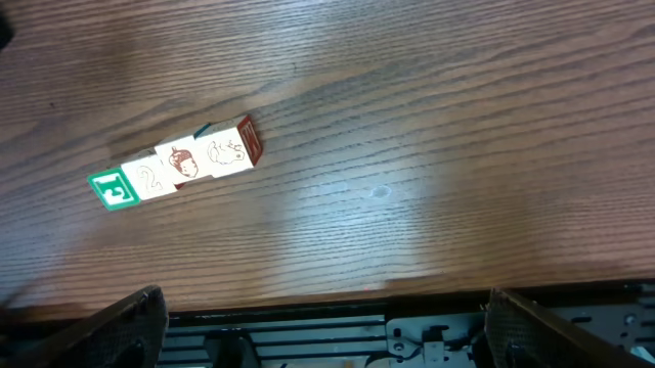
Does the end effector need a leftward or rightward shift to align with the green-edged block? Reply in plain English.
Looks like left.
How far to go forward till I'm level with the green-edged block? Reply in plain English.
Approximately 14.0 cm.
